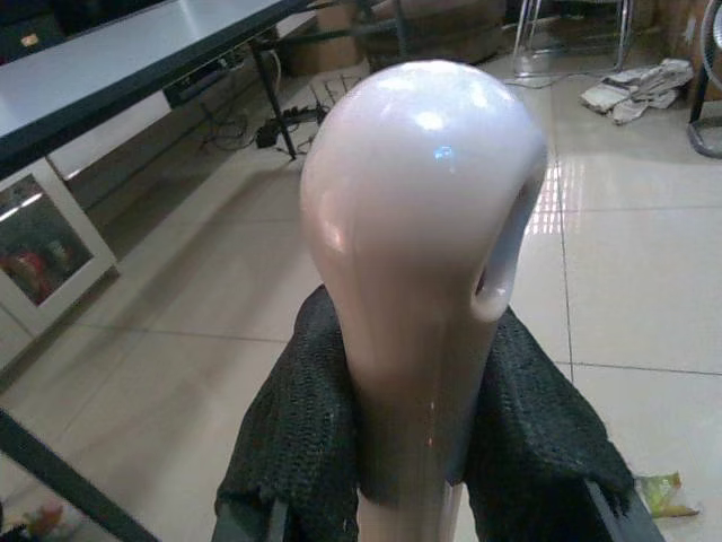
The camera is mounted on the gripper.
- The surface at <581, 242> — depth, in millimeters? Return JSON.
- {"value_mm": 1048}
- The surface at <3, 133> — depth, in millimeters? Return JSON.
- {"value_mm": 404}
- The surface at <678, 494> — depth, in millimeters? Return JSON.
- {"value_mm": 626}
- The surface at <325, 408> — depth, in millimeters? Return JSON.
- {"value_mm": 62}
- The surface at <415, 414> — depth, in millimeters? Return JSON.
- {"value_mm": 62}
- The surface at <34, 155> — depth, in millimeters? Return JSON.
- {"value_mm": 427}
